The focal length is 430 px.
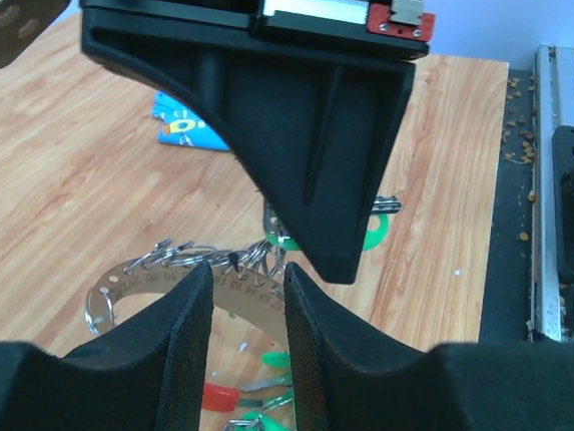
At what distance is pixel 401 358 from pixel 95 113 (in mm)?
511

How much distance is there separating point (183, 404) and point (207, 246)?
0.269 meters

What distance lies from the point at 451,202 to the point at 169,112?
0.305 m

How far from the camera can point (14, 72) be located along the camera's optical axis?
580mm

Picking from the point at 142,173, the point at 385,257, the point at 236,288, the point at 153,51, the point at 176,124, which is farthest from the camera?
the point at 176,124

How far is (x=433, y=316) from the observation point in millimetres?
299

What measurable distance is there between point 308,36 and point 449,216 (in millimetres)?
282

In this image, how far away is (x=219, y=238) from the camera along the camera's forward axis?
35.1cm

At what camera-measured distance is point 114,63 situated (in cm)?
12.0

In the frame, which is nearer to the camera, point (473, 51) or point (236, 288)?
point (236, 288)

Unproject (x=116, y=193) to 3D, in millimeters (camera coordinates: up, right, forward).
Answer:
(20, -159, 392)

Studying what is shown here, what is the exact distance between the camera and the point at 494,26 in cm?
60.0

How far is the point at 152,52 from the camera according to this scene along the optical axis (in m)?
0.125

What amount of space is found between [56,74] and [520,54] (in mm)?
640

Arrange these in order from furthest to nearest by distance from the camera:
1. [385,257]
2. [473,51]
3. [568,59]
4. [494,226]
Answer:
[473,51]
[568,59]
[494,226]
[385,257]

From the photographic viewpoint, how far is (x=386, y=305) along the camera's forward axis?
305 mm

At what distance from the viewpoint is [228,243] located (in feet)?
1.136

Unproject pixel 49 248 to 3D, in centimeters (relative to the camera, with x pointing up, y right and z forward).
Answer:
(-2.7, -19.8, 34.3)

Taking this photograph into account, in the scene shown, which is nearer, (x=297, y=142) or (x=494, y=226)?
(x=297, y=142)

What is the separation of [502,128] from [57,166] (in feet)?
1.554

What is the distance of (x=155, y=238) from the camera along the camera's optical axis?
35.2 centimetres

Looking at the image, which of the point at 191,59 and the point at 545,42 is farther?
the point at 545,42

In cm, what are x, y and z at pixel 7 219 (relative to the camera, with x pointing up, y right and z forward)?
(-0.3, -25.3, 36.8)
